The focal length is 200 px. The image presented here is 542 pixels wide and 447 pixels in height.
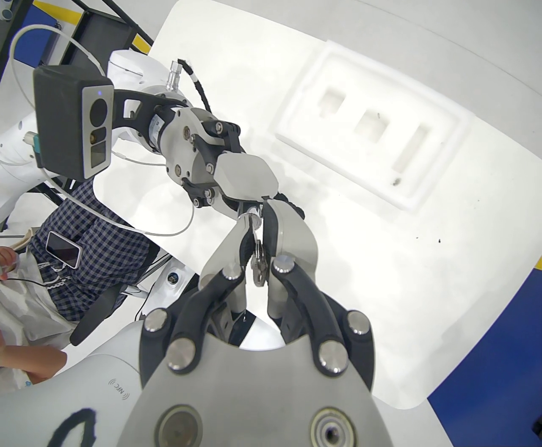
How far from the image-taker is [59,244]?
0.618 m

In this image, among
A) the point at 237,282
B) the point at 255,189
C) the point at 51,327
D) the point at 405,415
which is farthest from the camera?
the point at 405,415

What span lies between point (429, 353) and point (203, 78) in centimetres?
81.0

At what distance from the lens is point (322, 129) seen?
395 mm

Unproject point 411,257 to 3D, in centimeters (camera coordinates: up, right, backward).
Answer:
(-9.0, 30.7, -40.4)

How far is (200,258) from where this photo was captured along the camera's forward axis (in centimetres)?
50.2

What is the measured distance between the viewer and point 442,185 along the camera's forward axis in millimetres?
385

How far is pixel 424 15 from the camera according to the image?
85.9 cm

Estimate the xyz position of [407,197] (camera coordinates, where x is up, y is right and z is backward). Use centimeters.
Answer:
(3.2, 26.9, -36.8)

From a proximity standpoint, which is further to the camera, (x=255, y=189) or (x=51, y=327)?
(x=51, y=327)

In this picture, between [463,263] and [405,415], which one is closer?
[463,263]

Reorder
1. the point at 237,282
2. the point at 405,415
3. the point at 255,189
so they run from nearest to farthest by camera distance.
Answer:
the point at 237,282 → the point at 255,189 → the point at 405,415

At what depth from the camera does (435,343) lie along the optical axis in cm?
40.0

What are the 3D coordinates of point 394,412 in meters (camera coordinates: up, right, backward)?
(-1.107, 0.732, -1.009)

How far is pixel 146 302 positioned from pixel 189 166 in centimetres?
88.3

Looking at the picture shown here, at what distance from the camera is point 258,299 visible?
0.477 m

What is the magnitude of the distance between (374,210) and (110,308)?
74.8cm

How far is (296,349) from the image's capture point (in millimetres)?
60

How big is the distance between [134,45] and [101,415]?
1472mm

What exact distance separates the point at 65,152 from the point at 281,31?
0.504 m

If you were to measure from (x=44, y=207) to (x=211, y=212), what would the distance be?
180.2 cm

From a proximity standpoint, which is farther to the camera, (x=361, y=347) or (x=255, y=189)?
(x=255, y=189)

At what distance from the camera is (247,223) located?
0.383ft
